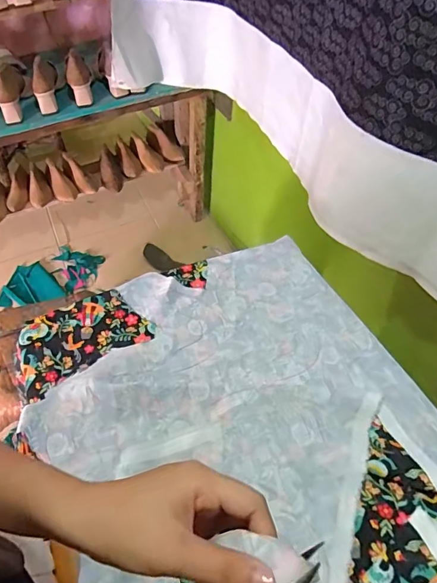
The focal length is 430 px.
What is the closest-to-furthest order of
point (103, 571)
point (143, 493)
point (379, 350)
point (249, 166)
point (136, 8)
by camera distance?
point (143, 493), point (103, 571), point (379, 350), point (136, 8), point (249, 166)

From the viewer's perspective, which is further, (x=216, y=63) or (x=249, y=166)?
(x=249, y=166)

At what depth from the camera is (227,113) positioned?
1.298 metres

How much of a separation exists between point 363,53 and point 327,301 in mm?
389

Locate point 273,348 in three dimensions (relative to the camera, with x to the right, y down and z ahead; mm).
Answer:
(74, 79, 632)

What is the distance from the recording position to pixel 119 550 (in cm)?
23.3

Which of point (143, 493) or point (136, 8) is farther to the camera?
point (136, 8)

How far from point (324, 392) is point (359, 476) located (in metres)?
0.101

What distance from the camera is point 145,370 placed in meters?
0.591

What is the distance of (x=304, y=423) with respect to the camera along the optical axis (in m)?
0.557

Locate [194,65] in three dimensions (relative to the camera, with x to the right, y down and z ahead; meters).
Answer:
(-0.071, -0.640, 1.179)

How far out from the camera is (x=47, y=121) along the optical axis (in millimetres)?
1104

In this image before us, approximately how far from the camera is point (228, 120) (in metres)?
1.315

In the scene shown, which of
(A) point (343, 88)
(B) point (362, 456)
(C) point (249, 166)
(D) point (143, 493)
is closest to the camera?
(D) point (143, 493)

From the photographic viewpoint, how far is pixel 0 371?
1042 millimetres

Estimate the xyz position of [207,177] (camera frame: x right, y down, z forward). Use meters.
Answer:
(-0.045, -0.410, 1.522)

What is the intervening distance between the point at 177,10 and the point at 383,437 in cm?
110.8

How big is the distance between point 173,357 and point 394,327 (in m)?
0.582

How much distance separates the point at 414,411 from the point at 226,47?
99.0 centimetres

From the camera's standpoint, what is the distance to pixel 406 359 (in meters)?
0.995

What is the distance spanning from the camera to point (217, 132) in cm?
136.0

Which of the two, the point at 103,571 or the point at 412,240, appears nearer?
the point at 103,571

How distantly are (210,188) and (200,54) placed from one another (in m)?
0.487
